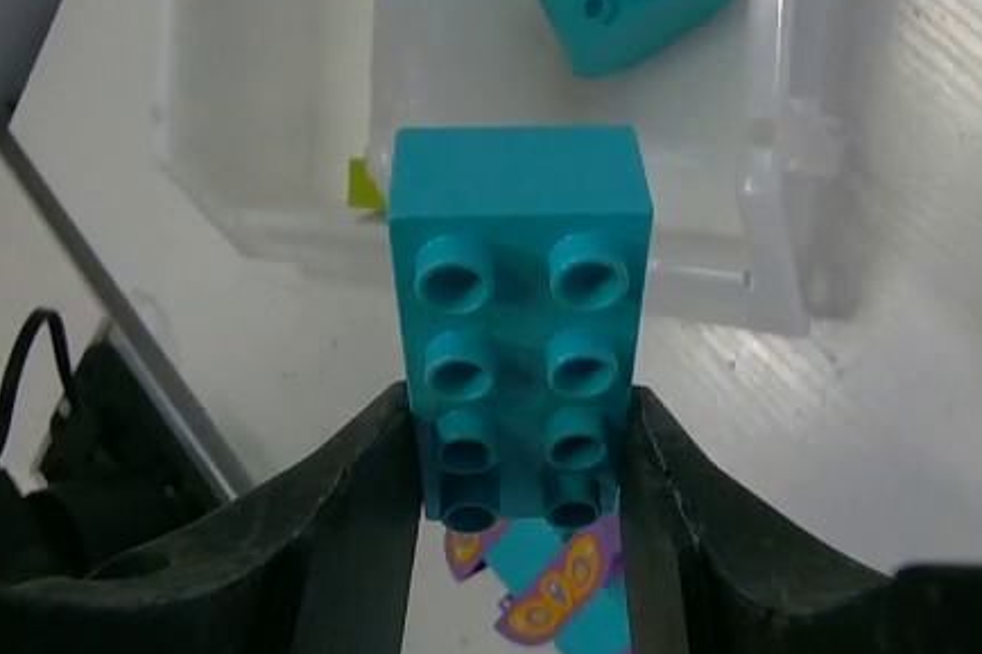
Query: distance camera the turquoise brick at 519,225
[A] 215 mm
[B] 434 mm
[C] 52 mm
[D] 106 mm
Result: D
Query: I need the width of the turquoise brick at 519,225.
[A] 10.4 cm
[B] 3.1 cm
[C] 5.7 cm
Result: B
